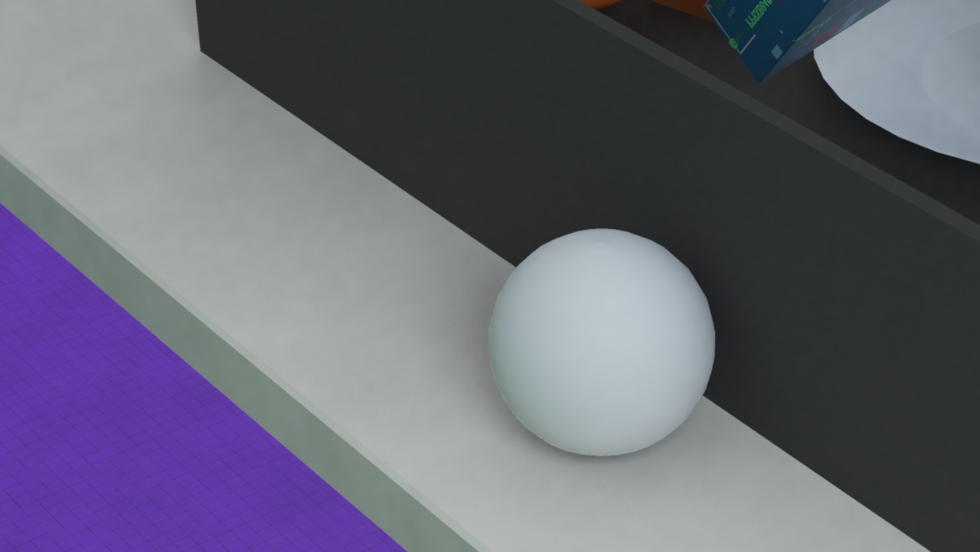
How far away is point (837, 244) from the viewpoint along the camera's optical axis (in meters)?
0.85

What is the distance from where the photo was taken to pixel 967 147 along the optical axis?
1.05 m

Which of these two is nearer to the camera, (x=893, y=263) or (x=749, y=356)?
(x=893, y=263)

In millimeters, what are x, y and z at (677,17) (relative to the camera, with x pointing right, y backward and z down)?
(80, -1179, -110)

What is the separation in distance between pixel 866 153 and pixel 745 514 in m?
0.23

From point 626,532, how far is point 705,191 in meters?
0.12

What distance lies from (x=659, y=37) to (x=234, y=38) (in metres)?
0.18

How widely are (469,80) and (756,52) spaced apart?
104 mm

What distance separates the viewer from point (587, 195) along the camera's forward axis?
3.157ft

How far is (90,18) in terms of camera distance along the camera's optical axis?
1.20 m

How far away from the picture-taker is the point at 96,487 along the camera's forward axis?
1.97 meters

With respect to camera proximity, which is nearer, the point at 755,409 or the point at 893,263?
the point at 893,263

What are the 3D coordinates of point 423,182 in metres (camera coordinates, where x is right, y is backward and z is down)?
(-0.025, -1.054, -0.036)

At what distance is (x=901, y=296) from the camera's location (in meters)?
0.84

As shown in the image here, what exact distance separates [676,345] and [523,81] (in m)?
0.14

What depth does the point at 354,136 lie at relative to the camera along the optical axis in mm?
1086

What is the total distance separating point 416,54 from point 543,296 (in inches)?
6.87

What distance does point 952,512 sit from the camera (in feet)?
2.80

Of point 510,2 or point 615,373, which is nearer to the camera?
point 615,373

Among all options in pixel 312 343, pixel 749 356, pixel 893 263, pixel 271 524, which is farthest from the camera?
pixel 271 524

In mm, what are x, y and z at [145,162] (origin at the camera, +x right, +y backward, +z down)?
(-136, -1093, -45)

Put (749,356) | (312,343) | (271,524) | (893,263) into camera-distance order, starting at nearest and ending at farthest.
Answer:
1. (893,263)
2. (749,356)
3. (312,343)
4. (271,524)

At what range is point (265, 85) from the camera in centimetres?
113.4
